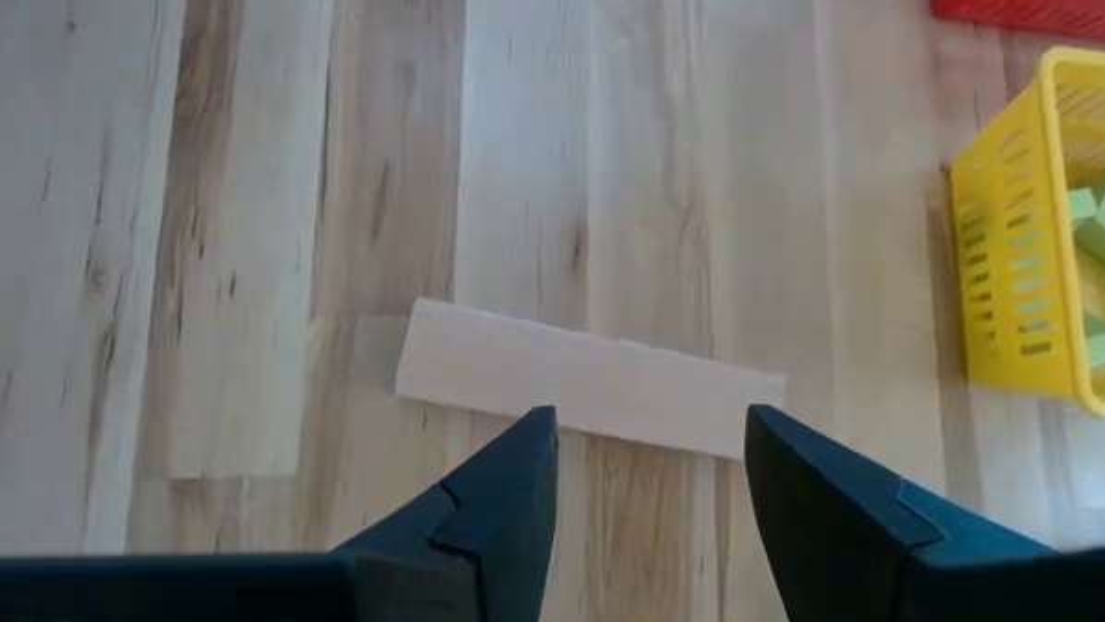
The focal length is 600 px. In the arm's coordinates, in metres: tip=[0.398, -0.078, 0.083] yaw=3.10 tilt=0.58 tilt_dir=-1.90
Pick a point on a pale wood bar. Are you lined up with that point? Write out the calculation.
Pale wood bar: pixel (587, 395)
Going straight down, the gripper lands at: (584, 437)
Error right in the image ≈ 0.000 m
Error up in the image ≈ 0.013 m
Image right, in the arm's axes = (cos(yaw), sin(yaw)) = (cos(3.10), sin(3.10)) = (-0.999, 0.042)
Image up, in the arm's axes = (-sin(yaw), cos(yaw)) = (-0.042, -0.999)
Move = error right × image right + error up × image up = 0.000 × (-0.999, 0.042) + 0.013 × (-0.042, -0.999) = (-0.001, -0.013) m
Goal = tip + move = (0.398, -0.078) + (-0.001, -0.013) = (0.397, -0.091) m
Distance to move = √((-0.001)² + (-0.013)²) = 0.013 m
Lined up (within 0.02 m)? 0.013 < 0.02, so yes
